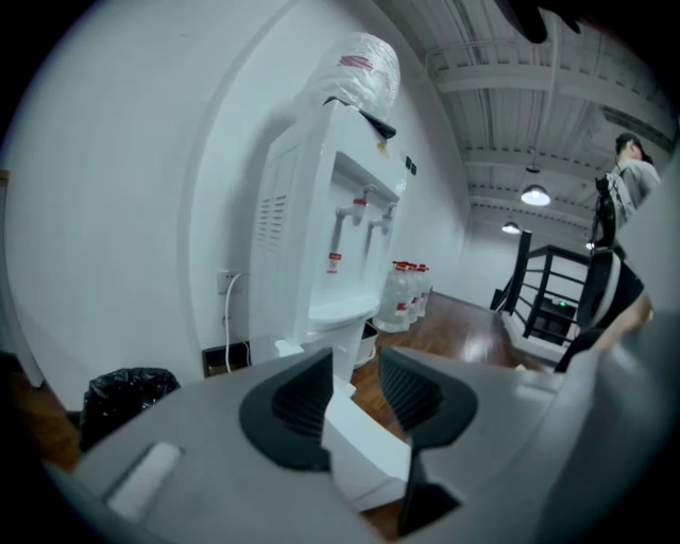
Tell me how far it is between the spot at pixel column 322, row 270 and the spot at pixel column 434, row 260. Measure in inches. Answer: 86.2
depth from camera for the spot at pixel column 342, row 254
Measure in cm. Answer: 33.3
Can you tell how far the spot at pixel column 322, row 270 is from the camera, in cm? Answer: 30.1
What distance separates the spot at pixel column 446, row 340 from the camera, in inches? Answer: 41.7
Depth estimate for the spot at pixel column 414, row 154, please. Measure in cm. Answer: 114.1
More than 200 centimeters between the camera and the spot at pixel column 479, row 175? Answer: Yes.
